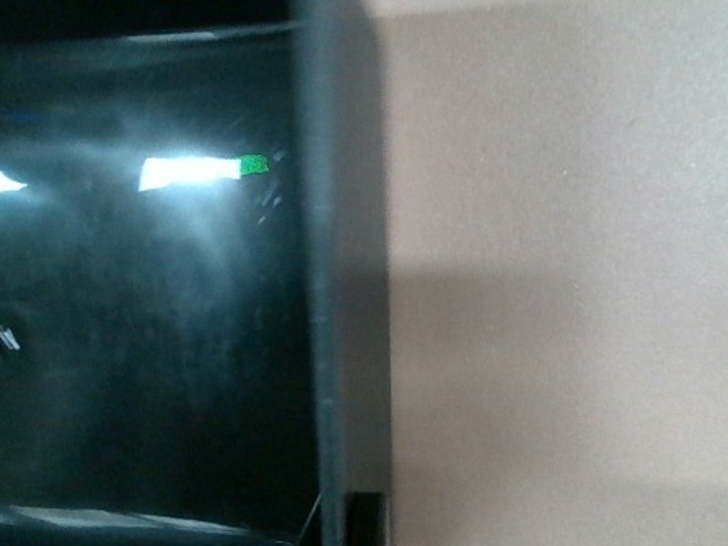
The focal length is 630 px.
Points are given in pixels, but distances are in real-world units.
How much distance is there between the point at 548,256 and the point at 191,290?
12.7 centimetres

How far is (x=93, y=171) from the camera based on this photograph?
0.787ft

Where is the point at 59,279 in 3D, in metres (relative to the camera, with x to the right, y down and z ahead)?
(-0.117, 0.003, 0.247)

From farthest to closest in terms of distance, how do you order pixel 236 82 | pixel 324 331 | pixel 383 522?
1. pixel 236 82
2. pixel 383 522
3. pixel 324 331

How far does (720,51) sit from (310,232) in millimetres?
139

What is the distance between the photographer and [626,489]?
196 millimetres

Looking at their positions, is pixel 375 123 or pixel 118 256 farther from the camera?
pixel 118 256

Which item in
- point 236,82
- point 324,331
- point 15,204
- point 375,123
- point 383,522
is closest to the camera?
point 324,331

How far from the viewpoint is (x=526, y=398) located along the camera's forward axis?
0.672 feet

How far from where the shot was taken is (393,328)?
0.22m

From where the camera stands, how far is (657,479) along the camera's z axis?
19.3 centimetres

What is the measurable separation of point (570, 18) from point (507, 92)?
0.093 feet

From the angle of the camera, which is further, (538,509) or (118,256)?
(118,256)

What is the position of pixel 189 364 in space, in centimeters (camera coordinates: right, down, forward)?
(-6.5, 3.4, 23.7)

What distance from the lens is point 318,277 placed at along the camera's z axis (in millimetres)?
120

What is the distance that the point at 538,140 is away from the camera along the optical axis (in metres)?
0.20

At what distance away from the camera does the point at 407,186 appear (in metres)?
0.21

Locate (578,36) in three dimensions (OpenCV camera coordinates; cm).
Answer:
(6.6, -7.3, 19.3)

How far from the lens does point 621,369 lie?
194 millimetres

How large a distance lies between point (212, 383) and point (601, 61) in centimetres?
17.2

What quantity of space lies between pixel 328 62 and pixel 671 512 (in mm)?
170

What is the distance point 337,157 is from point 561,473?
0.13 meters

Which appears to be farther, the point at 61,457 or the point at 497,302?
the point at 61,457
